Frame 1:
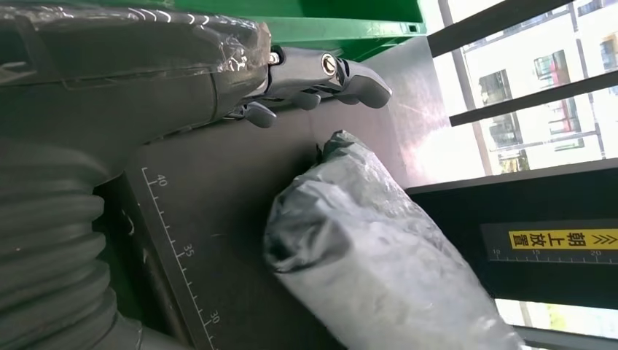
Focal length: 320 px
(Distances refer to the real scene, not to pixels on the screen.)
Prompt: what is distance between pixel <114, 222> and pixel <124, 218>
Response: 0.5 centimetres

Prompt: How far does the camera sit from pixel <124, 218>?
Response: 16.6 centimetres

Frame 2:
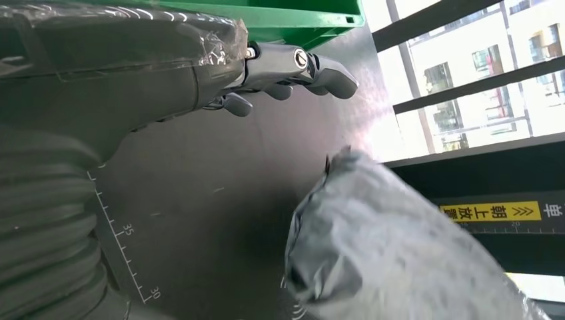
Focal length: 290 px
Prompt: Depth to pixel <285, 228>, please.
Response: 29.9 centimetres

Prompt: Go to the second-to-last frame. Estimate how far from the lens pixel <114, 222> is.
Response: 16.3 centimetres

